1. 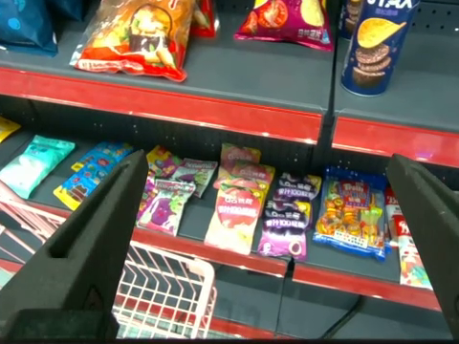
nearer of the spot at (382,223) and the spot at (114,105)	spot at (114,105)
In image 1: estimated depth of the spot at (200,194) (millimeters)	810
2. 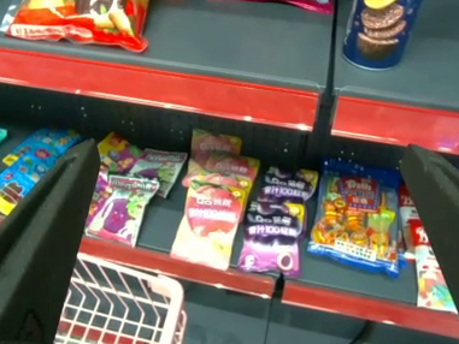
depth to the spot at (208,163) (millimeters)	858
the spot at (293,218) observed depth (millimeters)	769
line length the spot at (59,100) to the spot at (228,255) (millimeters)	549
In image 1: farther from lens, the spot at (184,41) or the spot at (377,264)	spot at (377,264)
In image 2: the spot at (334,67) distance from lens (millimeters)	439
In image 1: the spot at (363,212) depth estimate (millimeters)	736
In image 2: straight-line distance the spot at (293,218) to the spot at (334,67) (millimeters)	389
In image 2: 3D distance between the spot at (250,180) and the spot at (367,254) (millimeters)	262
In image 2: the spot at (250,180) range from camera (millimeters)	820
